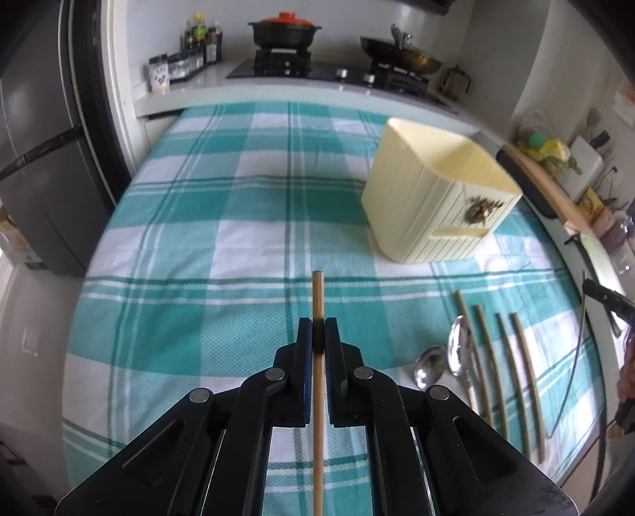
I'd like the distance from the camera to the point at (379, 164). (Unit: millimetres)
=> 263 mm
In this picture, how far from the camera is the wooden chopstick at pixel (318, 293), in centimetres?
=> 13.5 cm
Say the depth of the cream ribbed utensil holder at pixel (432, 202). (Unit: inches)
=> 7.8 in
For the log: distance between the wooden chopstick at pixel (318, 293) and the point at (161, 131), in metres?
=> 0.687 m
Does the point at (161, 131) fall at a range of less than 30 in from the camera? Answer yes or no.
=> yes
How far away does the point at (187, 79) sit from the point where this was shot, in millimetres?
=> 499 mm
